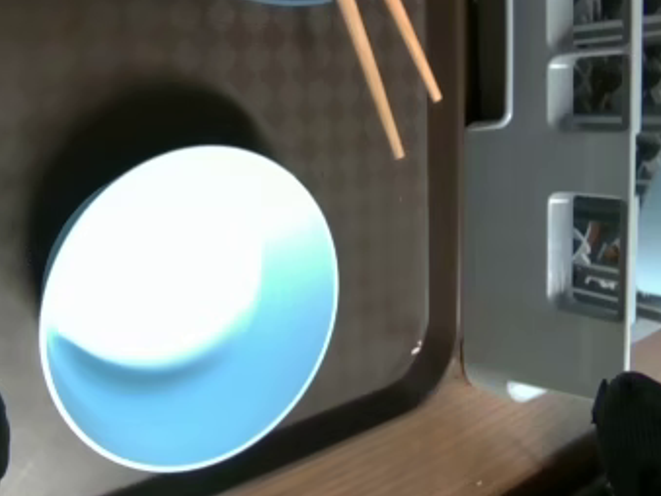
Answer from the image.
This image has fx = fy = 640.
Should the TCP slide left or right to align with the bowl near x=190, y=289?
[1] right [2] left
2
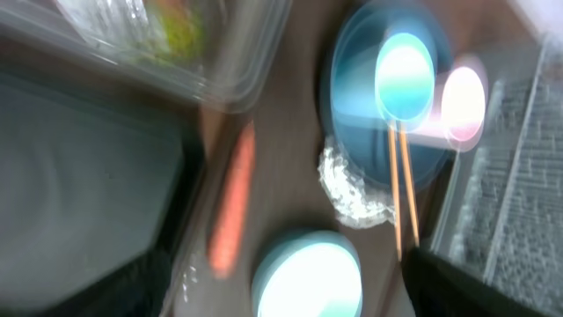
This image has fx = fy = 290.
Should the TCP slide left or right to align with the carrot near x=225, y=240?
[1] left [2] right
1
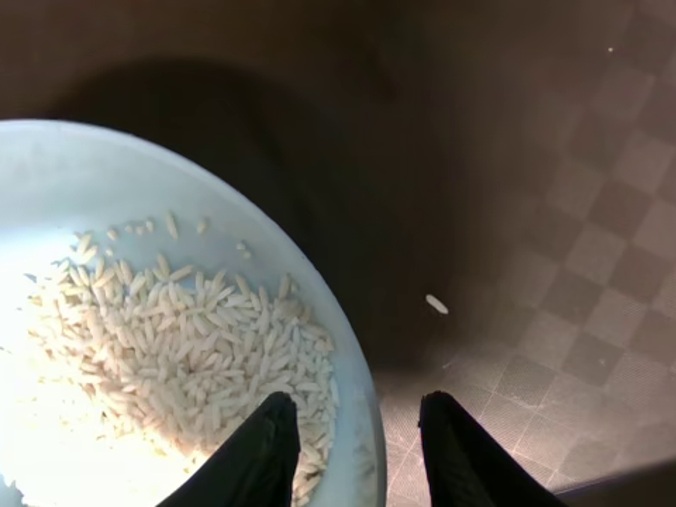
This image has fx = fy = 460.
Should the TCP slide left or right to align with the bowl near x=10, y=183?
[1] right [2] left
2
